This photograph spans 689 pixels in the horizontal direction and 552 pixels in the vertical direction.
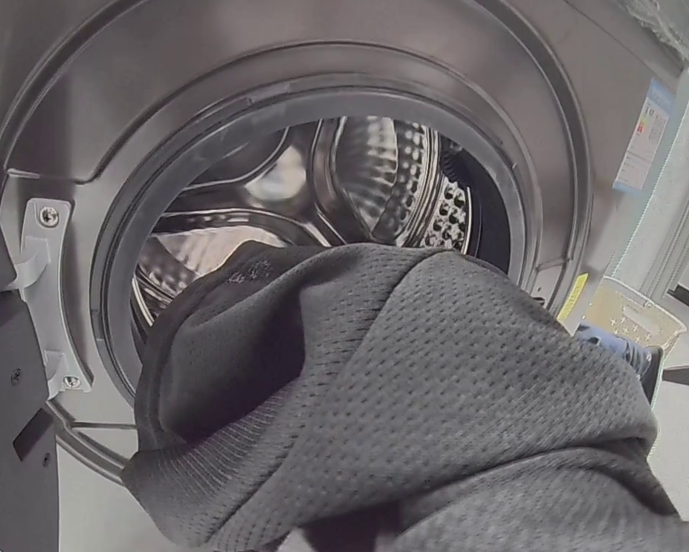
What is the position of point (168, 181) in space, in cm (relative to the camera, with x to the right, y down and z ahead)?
(-8.8, -4.4, 18.3)

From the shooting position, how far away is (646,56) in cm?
22.2

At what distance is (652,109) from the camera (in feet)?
0.848

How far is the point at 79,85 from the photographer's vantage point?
148 millimetres

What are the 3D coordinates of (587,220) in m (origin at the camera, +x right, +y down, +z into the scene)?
(0.218, -0.045, 0.302)

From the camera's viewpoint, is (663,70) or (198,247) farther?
(198,247)

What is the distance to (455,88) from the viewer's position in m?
0.206

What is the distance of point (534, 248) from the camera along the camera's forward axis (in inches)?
12.02

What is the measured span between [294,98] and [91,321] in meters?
0.170

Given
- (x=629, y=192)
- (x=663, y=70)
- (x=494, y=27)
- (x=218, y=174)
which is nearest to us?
(x=494, y=27)

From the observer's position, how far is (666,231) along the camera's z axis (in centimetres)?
140.5

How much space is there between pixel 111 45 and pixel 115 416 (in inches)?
9.23

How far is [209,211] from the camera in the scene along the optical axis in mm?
495

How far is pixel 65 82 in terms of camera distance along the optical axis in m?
0.145

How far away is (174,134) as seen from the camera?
172 mm

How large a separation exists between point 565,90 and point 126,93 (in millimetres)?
270

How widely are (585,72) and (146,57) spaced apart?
276 mm

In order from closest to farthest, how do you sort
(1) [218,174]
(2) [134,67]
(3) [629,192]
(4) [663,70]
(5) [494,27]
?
(2) [134,67]
(5) [494,27]
(4) [663,70]
(3) [629,192]
(1) [218,174]

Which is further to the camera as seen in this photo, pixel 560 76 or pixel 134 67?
pixel 560 76

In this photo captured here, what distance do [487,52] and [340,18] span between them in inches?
3.74

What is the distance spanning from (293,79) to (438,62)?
86 millimetres

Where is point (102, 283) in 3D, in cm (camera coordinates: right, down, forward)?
(-13.3, 0.7, 19.9)

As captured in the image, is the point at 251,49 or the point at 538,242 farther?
the point at 538,242
